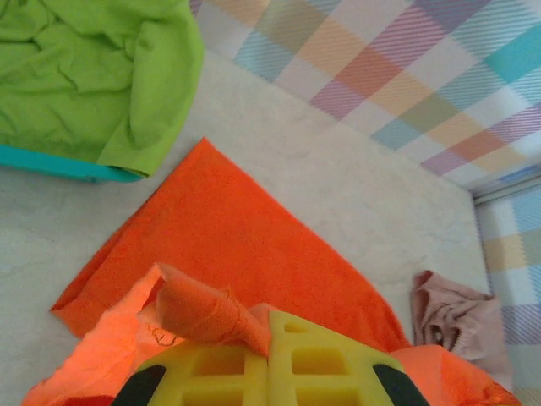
Prompt: Is the point at [297, 256] at less than 20 centimeters from the camera? (yes/no)
Response: No

Prompt: From where the camera is, is the point at [491, 46] the more distant one compared to the point at [37, 13]? (yes/no)
Response: Yes

Prompt: For the log: distance between the point at [297, 256] and the point at [122, 135] in centimetres?
Response: 30.5

Prompt: i need the depth for the point at [161, 364]
Report lengths in centimetres.
Response: 6.4

Prompt: distance from camera to the point at [492, 205] in centimetres?
Response: 90.8

